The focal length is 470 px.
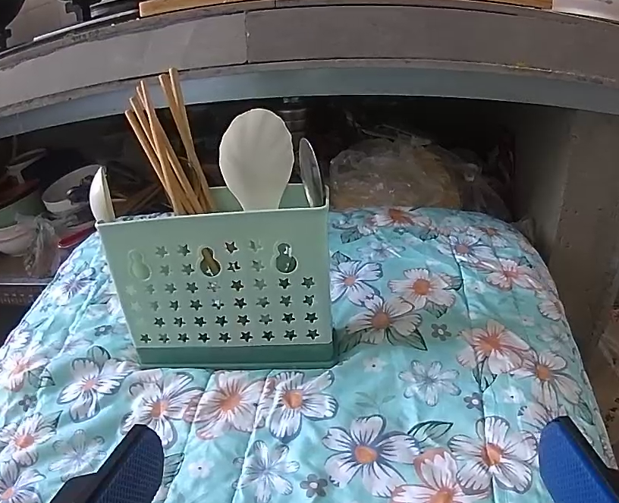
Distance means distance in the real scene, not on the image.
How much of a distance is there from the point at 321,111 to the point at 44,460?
2.690 ft

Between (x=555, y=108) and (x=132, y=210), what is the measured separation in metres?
0.67

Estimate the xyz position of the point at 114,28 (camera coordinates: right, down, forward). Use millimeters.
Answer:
(-224, -257, 456)

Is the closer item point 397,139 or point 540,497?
point 540,497

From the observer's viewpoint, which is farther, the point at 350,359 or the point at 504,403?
the point at 350,359

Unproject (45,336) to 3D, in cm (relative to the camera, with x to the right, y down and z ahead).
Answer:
(-28.4, 8.3, 43.6)

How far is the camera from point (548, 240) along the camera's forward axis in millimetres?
597

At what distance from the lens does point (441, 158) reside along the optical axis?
70.7cm

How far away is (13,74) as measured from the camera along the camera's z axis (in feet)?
1.61

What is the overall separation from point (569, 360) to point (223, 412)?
0.983 ft

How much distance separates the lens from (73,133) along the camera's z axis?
1.16m

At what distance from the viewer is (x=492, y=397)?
32.5cm

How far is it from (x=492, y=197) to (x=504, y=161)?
125mm

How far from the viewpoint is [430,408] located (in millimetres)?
330

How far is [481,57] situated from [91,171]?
2.635 ft

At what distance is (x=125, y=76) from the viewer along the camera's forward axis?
48.2cm

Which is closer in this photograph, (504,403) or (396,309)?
(504,403)

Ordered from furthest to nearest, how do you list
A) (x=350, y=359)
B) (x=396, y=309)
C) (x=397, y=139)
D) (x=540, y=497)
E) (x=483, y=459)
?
(x=397, y=139) > (x=396, y=309) > (x=350, y=359) > (x=483, y=459) > (x=540, y=497)

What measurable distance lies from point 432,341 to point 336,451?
0.14 meters

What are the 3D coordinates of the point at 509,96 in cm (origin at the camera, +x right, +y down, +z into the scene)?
(22.3, -18.2, 47.8)

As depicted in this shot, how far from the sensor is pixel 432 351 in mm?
381

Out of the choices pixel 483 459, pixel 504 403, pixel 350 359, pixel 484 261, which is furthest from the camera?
pixel 484 261

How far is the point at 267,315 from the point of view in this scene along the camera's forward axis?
373mm
